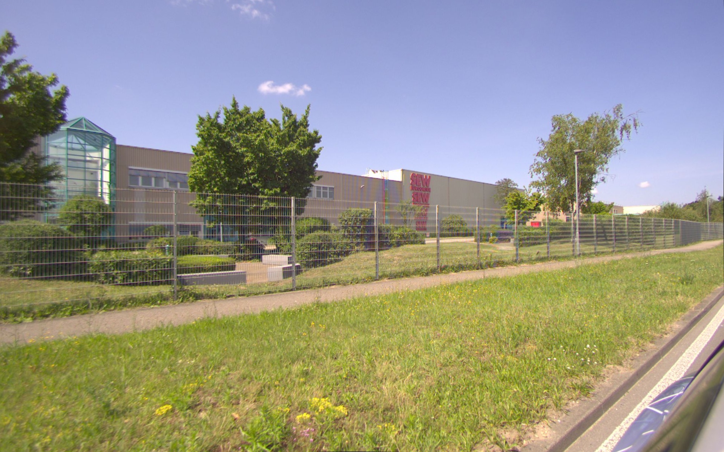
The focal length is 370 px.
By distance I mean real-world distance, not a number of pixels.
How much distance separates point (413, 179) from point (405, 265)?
2337 inches

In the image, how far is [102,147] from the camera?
3889 cm

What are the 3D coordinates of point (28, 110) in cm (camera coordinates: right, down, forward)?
(-1130, -370, 1287)

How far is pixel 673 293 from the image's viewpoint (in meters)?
7.50

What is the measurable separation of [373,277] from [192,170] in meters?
15.1

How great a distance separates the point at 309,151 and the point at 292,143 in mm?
1007

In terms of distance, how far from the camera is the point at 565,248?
20333mm

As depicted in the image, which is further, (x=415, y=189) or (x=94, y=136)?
(x=415, y=189)

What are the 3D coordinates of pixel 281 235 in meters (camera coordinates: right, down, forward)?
(-3.98, 0.70, 19.81)

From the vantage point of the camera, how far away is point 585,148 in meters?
21.4

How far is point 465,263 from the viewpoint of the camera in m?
12.6

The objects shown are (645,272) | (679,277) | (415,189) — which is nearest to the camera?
(679,277)

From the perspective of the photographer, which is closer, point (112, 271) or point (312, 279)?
point (112, 271)

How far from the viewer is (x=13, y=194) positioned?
14.6m

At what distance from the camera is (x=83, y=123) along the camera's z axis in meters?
33.5

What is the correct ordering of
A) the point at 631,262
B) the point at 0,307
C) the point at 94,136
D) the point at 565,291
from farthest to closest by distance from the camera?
the point at 94,136 > the point at 631,262 > the point at 565,291 > the point at 0,307

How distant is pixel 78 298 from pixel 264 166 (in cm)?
1303

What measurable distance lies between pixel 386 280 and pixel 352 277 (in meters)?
0.91

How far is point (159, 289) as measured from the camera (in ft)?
25.4

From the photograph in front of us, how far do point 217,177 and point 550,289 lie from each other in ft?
56.8

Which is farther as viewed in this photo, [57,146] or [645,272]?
[57,146]

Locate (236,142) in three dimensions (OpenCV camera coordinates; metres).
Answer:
(-6.24, -3.93, 19.39)

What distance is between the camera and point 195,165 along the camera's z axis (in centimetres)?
2087
